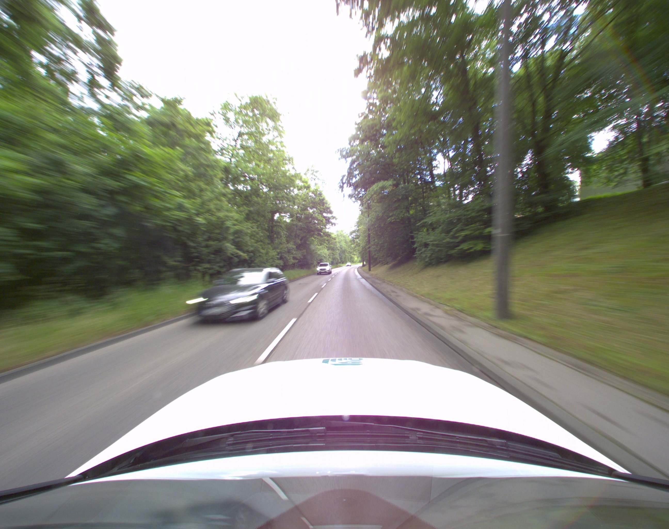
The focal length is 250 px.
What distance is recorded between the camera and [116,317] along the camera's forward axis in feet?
18.7

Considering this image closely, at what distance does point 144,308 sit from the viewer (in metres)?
6.32

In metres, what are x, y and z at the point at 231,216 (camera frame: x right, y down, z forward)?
(-5.50, -2.35, 12.79)

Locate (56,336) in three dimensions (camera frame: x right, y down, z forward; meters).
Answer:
(-5.25, 1.35, 4.65)

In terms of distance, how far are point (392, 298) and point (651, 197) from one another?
31.2 ft

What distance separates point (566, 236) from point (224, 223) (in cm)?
1441

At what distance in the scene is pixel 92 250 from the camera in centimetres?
676

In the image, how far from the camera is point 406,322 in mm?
6364

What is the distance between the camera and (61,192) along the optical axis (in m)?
5.31

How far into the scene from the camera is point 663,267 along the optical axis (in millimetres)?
4597

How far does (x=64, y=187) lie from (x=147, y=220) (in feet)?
8.56

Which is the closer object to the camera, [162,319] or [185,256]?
[162,319]

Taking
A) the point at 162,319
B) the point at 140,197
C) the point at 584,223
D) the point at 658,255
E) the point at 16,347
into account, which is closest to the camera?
the point at 16,347

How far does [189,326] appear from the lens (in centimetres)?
633

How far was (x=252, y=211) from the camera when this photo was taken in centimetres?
1958

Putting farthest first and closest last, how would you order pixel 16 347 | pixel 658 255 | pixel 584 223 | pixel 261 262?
1. pixel 261 262
2. pixel 584 223
3. pixel 658 255
4. pixel 16 347

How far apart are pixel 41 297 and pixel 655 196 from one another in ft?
63.4

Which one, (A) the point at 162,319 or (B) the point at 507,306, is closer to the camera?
(B) the point at 507,306

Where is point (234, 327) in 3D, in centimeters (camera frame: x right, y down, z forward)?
(-258, 157, 619)

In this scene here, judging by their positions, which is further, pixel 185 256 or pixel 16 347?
pixel 185 256

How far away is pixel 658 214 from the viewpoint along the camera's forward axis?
6.94 metres

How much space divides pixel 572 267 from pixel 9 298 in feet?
47.2

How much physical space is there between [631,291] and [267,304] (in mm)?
8246
